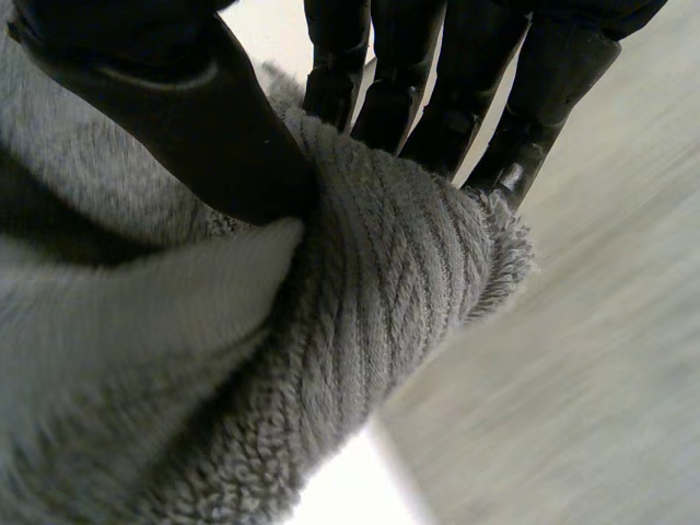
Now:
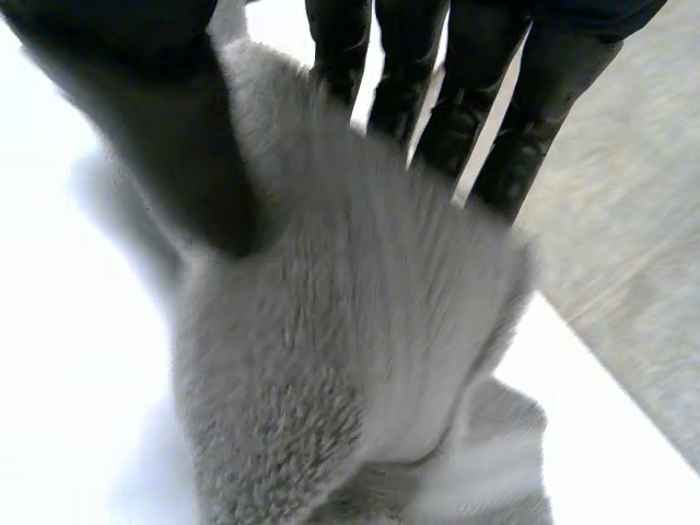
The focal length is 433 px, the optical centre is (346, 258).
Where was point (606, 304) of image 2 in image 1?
[403, 388]
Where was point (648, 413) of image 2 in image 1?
[422, 489]
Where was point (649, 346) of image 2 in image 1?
[430, 429]
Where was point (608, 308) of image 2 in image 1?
[404, 392]
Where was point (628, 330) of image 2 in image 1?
[416, 414]
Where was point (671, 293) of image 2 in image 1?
[450, 385]
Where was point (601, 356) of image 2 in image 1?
[393, 434]
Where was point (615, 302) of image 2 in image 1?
[410, 387]
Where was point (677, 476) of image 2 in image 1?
out of view
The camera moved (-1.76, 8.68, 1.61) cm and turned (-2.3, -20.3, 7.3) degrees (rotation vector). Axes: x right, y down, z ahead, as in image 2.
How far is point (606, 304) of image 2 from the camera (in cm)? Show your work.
Same point in image 1: (403, 388)
Lens distortion: small
Corrected for the turn = (403, 388) rotated by (2.3, 20.3, -7.3) degrees = (590, 365)
Disparity in y = 365 − 304 = 61 px
Pixels from centre = 365 − 258 = 107 px
Depth = (focal length × move down − pixels from centre × move ahead) / disparity = (433 × 8.68 − 107 × 1.61) / 61 = (3758.44 − 172.27) / 61 = 3586.17 / 61 = 58.8 cm
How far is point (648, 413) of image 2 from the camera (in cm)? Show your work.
Same point in image 1: (422, 489)
Lens distortion: small
Corrected for the turn = (422, 489) rotated by (2.3, 20.3, -7.3) degrees = (628, 477)
Disparity in y = 477 − 413 = 64 px
Pixels from centre = 477 − 258 = 219 px
Depth = (focal length × move down − pixels from centre × move ahead) / disparity = (433 × 8.68 − 219 × 1.61) / 64 = (3758.44 − 352.59) / 64 = 3405.85 / 64 = 53.2 cm
